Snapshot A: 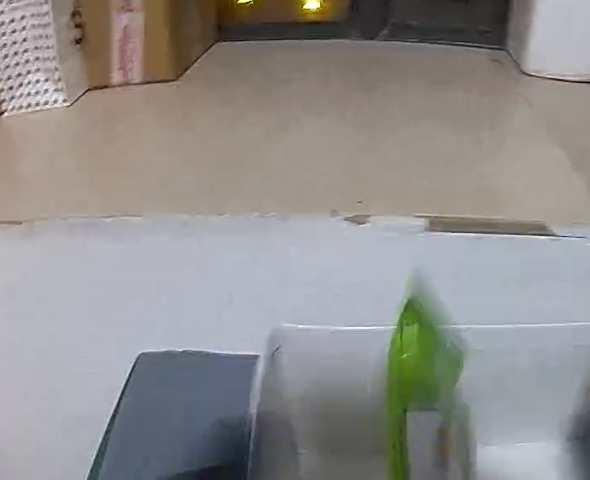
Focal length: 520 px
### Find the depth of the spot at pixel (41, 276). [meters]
0.386 meters

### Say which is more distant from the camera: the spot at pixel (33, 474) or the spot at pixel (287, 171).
The spot at pixel (33, 474)

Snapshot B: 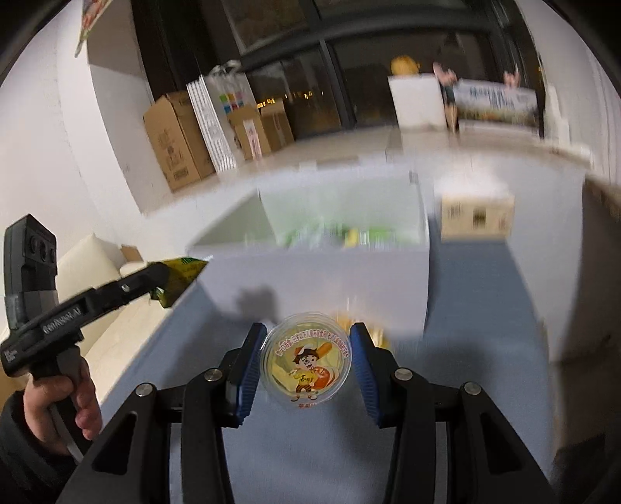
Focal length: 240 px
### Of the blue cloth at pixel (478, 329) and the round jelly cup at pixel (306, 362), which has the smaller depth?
The round jelly cup

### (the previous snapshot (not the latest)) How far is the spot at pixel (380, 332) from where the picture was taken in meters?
0.260 meters

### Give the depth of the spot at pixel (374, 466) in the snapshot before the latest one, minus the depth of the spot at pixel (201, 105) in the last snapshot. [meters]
-0.351 meters

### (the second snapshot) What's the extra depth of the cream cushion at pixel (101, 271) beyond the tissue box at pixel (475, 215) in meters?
0.631 meters

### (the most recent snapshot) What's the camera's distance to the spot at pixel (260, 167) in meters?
0.593 meters

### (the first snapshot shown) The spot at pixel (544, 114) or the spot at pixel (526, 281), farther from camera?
The spot at pixel (544, 114)

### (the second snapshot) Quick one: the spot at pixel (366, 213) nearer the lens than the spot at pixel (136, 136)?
Yes

